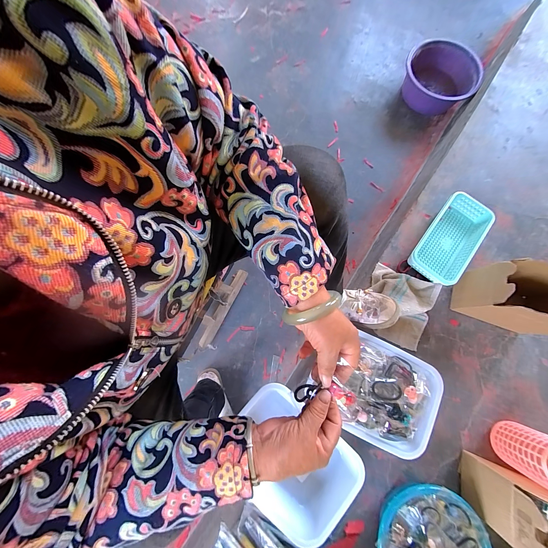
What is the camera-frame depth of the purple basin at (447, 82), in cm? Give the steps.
Edge pixels: (404, 76), (482, 76)
True size across the view ≈ 30.5 cm
Apparent size = 482 − 404 = 78 px
Focal length ≈ 230 px
Depth = focal length × true size / apparent size = 230 × 30.5 / 78 = 89.9 cm
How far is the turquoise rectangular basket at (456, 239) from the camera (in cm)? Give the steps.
Edge pixels: (478, 201), (426, 278)
True size across the view ≈ 26.0 cm
Apparent size = √((478 − 426)² + (278 − 201)²) = 93 px
Depth = focal length × true size / apparent size = 230 × 26.0 / 93 = 64.3 cm
